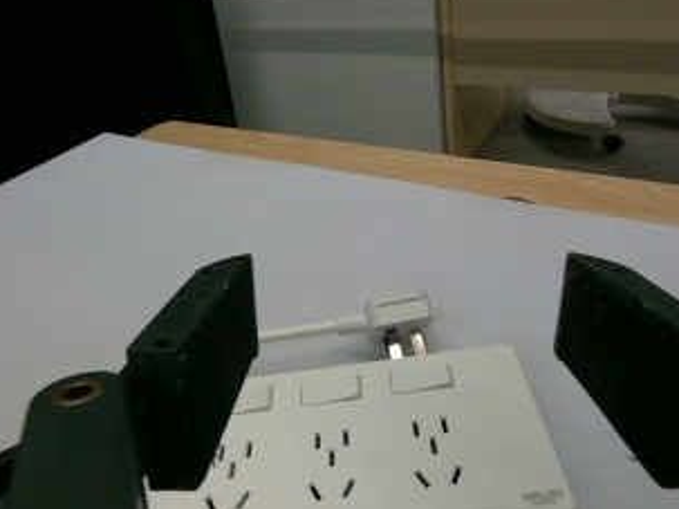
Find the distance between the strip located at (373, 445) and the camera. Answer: ~211 millimeters
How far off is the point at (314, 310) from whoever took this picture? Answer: ~322 millimeters
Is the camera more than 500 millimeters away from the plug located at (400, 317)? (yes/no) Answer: no
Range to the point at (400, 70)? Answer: ~1475 millimeters
